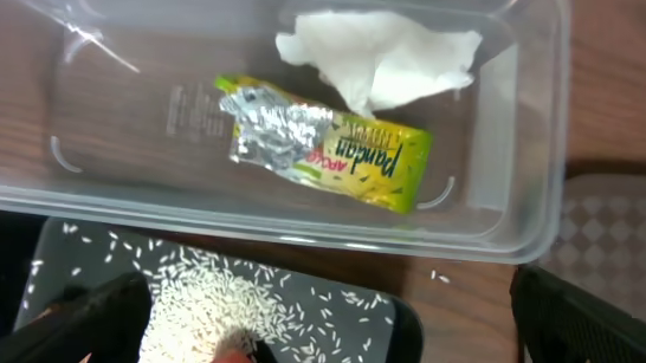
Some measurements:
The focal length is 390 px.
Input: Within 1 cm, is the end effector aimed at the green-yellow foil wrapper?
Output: No
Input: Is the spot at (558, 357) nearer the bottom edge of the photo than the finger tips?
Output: Yes
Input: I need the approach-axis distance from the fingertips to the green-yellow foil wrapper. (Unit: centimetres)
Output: Around 15.3 cm
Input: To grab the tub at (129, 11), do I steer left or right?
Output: Left
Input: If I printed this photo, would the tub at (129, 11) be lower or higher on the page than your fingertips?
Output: Higher
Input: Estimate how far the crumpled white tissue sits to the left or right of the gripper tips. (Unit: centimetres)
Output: 2.8 cm right
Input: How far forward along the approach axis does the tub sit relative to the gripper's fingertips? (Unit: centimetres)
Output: Around 20.2 cm
